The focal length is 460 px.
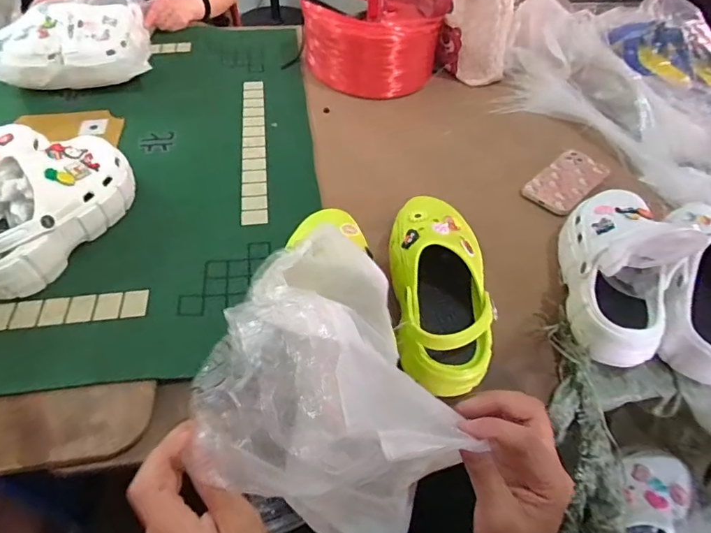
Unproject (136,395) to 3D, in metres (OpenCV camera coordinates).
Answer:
(-0.234, 0.138, 0.508)

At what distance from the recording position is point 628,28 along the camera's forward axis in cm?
81.5

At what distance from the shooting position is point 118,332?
21.67 inches

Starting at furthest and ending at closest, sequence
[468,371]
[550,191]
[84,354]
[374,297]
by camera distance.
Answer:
[550,191]
[84,354]
[468,371]
[374,297]

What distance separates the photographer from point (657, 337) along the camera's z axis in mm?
501

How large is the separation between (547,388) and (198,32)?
0.98 meters

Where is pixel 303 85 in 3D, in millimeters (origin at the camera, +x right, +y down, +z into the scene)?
(-99, -347, 884)

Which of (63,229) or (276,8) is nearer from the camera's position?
(63,229)

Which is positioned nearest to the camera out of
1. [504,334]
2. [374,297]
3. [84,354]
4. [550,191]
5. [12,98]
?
[374,297]

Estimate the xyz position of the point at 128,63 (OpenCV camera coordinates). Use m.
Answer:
(-0.399, -0.356, 0.817)

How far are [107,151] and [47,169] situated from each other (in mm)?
88

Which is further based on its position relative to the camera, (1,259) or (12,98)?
(12,98)

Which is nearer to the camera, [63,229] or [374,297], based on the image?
[374,297]

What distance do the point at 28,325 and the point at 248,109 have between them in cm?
49.3

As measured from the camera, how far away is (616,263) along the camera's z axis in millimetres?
513

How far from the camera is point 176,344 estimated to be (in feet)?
1.80

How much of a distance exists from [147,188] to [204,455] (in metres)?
0.51

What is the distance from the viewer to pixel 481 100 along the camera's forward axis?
2.802 feet

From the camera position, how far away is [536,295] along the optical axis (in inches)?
25.59

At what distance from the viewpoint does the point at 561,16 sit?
2.628 feet

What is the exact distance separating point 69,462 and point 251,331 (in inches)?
12.22

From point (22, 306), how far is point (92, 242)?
4.39 inches

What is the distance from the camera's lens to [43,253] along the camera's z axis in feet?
1.85
